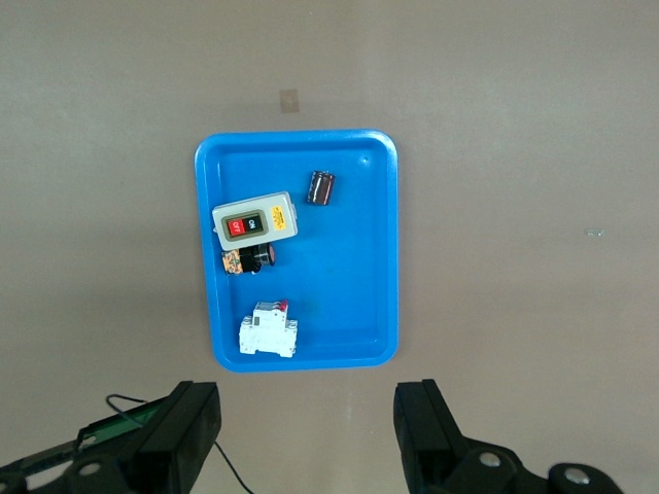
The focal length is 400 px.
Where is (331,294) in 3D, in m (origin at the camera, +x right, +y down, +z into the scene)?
(-0.002, 0.063, 0.585)

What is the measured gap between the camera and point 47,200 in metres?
0.540

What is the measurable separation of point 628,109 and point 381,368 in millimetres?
506

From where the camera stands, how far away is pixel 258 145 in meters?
0.519

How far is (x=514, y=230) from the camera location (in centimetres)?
57.4

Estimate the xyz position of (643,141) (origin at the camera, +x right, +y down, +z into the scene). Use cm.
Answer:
(43.4, -15.4, 55.3)

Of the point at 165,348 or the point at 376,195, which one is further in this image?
the point at 165,348

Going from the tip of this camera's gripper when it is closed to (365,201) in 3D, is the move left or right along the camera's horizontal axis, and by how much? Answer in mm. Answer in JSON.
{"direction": "right", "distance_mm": 55}

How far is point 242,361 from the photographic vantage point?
0.568 metres

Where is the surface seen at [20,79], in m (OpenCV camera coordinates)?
(-0.401, -0.220, 0.508)

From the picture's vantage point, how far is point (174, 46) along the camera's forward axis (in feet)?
1.661

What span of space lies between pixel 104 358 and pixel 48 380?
93 millimetres

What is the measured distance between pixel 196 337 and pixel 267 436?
0.649ft

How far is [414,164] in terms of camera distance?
1.800 feet

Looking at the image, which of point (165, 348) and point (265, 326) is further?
point (165, 348)

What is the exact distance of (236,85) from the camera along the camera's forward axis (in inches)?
20.43

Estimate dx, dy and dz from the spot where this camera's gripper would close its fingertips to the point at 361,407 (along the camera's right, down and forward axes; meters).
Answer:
(0.056, 0.182, 0.460)

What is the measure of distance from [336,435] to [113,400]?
348 mm

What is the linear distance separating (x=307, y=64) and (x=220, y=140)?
0.150 meters

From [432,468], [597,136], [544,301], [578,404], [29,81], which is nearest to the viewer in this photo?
[432,468]

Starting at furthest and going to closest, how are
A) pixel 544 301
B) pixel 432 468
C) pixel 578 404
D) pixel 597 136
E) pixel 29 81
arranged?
pixel 578 404 → pixel 544 301 → pixel 597 136 → pixel 29 81 → pixel 432 468

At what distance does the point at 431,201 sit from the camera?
1.838 feet

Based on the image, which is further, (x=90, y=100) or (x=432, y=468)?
(x=90, y=100)

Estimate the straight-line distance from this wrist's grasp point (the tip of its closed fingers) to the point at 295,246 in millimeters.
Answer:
411

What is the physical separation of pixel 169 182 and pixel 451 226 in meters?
0.397

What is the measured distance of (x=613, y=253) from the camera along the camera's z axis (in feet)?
1.924

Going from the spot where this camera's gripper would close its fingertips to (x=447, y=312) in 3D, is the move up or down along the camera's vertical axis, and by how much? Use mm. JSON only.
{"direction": "down", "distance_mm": 29}
